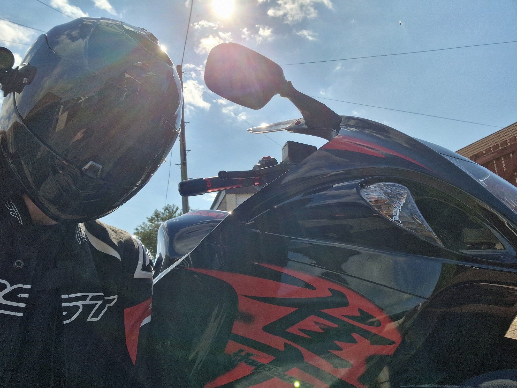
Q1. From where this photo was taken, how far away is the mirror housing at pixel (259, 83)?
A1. 0.701 metres

